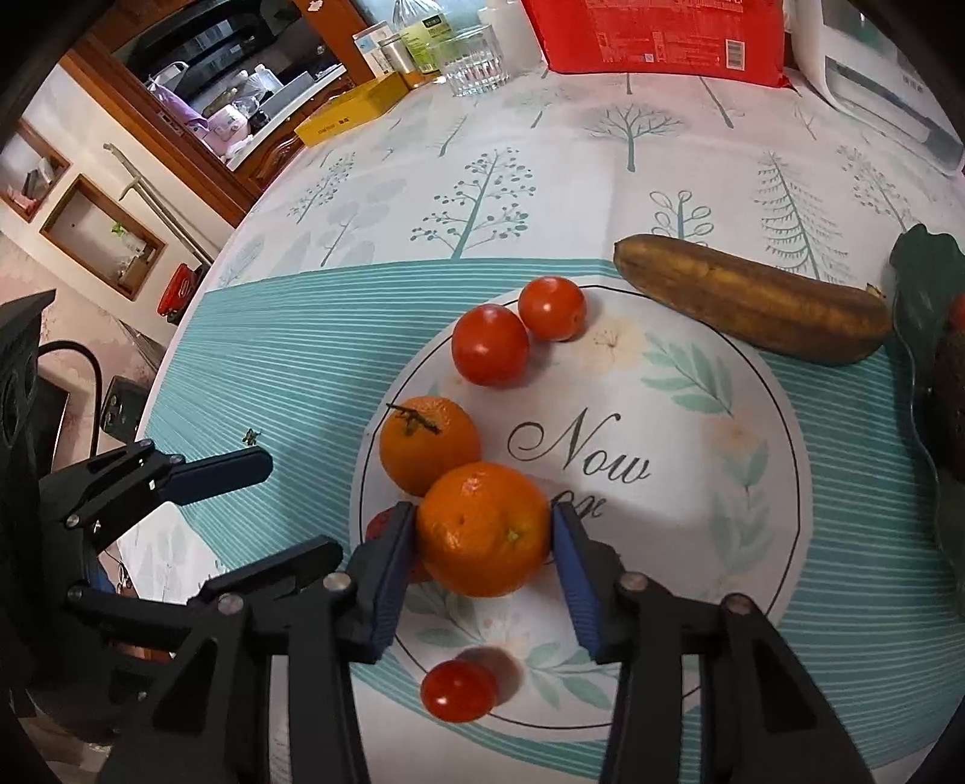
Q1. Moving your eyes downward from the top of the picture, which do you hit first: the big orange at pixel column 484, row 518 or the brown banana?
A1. The brown banana

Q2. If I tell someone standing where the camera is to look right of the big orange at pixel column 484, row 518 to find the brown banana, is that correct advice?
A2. Yes

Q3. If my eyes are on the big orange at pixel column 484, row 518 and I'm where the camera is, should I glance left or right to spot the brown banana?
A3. Right

